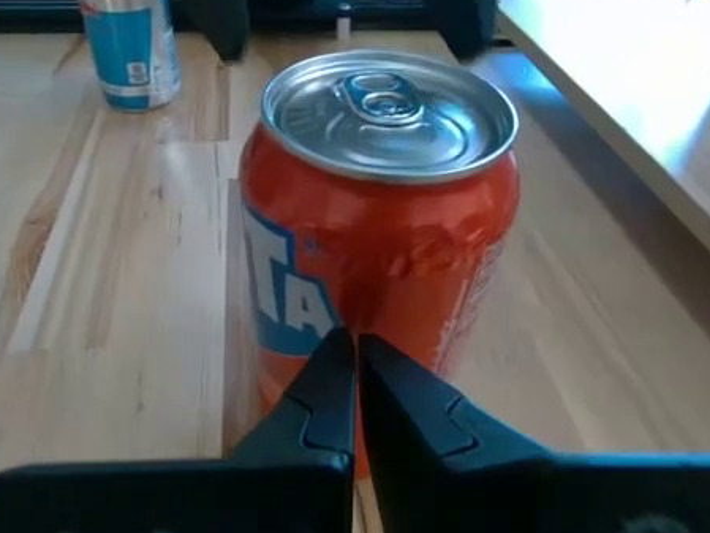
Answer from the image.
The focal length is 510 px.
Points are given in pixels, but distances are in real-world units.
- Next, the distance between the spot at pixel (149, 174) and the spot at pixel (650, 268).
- 27.3cm
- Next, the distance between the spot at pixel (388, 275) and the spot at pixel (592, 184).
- 25.7cm
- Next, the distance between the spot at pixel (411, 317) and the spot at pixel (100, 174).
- 24.2cm
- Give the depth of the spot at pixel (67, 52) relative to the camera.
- 39.3cm
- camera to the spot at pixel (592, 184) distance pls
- 31.7cm
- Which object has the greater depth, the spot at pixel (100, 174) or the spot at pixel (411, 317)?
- The spot at pixel (100, 174)
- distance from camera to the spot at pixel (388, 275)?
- 10.4cm
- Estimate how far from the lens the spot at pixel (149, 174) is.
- 28.8cm
